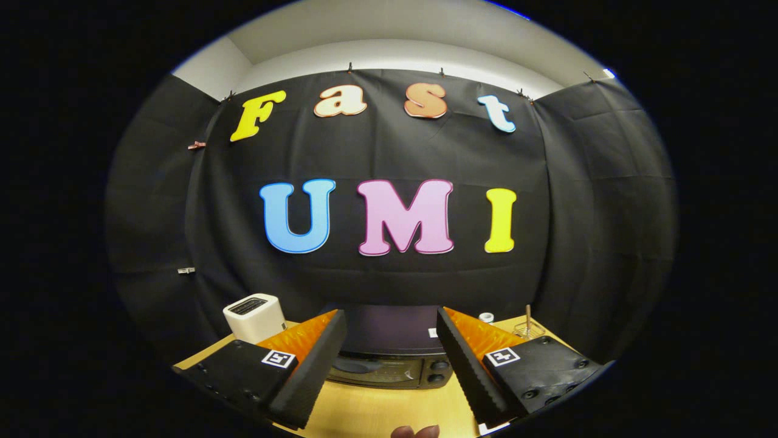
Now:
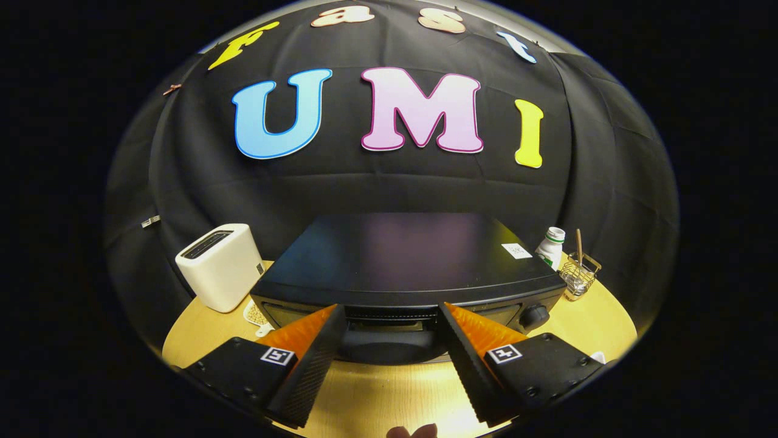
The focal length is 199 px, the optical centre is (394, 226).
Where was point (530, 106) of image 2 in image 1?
[502, 193]
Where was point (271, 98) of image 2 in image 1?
[291, 201]
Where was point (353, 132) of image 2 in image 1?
[353, 239]
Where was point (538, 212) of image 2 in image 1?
[513, 287]
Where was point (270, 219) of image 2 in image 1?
[293, 294]
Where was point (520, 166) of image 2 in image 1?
[490, 254]
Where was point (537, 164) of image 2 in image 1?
[508, 248]
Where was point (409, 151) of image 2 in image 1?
[394, 255]
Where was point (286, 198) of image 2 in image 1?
[305, 282]
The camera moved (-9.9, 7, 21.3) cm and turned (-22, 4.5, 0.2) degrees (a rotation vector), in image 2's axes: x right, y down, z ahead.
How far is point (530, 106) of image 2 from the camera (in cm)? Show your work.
Match in image 1: (502, 193)
Lens distortion: too large to triangulate
Depth ≈ 47.2 cm
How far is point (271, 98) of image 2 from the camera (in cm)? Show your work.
Match in image 1: (291, 201)
Lens distortion: too large to triangulate
Depth ≈ 36.5 cm
